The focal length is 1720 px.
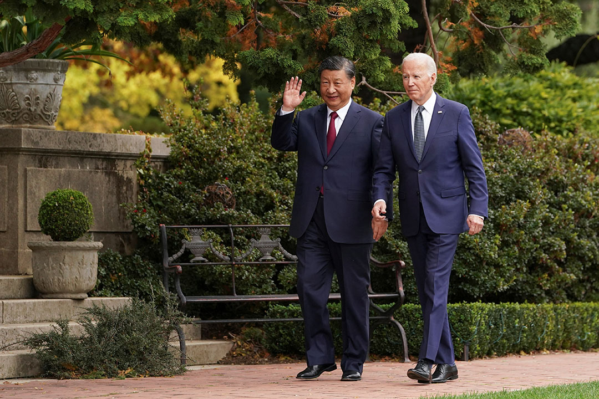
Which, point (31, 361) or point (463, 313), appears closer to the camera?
point (31, 361)

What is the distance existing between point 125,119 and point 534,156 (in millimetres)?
31916

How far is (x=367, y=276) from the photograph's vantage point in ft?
38.3

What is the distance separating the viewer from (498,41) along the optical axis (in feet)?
54.3

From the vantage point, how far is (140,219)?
16.4 m

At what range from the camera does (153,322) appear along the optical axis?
12.7m

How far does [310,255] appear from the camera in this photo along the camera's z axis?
37.9ft

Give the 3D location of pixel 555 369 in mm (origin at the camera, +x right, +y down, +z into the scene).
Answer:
(1985, 1323, 13312)

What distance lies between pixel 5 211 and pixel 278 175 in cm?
333

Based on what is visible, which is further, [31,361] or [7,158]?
[7,158]

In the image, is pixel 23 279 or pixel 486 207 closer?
pixel 486 207

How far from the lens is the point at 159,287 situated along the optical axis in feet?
50.9

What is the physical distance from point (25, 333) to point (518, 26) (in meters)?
5.41

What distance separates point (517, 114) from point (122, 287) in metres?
9.22

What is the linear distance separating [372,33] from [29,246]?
4073 millimetres

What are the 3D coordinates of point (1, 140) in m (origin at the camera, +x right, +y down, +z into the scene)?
(-2.70, -0.53, 15.54)

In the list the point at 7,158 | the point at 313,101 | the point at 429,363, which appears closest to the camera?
the point at 429,363

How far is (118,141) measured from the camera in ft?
54.9

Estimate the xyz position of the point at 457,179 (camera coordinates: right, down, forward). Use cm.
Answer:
(103, -13, 1119)

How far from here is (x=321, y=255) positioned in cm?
1163

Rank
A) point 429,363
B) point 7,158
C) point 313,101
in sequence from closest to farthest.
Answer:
point 429,363 < point 313,101 < point 7,158

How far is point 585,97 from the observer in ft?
83.5

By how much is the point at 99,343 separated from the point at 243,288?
4.09 m
